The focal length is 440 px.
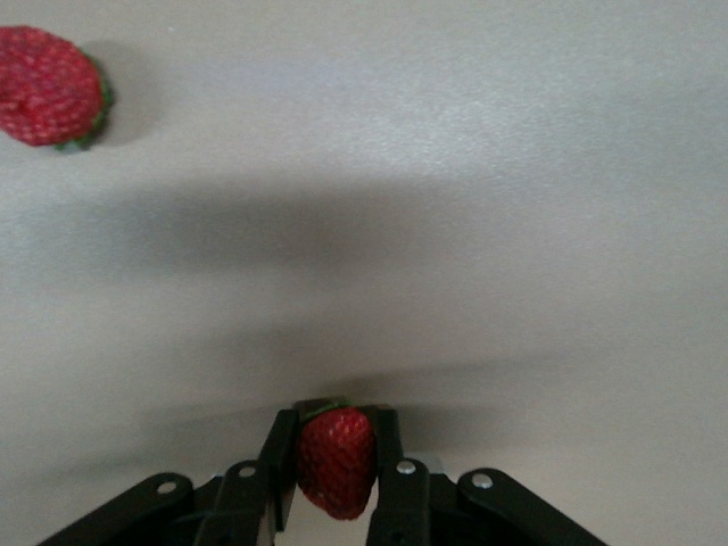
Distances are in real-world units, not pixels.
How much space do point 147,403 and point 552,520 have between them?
136 mm

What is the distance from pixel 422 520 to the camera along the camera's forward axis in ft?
0.295

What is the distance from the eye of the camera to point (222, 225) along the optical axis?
14.6cm

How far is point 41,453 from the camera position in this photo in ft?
0.532

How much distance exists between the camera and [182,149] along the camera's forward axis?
0.140 m

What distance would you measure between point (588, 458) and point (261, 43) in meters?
0.184

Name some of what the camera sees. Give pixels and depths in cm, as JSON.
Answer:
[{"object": "small red strawberry", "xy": [337, 462], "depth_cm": 13.3}]

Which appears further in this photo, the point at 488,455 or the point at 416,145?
the point at 488,455

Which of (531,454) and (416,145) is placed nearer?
(416,145)

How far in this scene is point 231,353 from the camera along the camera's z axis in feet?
0.509

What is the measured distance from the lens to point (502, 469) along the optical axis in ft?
0.546

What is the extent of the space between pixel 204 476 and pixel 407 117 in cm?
14.9

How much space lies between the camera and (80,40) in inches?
5.25

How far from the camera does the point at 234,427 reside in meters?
0.162

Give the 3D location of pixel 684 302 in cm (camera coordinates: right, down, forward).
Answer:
(11.0, 0.9, 15.1)

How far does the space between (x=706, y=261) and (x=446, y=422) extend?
105 millimetres

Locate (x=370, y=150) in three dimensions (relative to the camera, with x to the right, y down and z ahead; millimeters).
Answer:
(1, -40, 141)
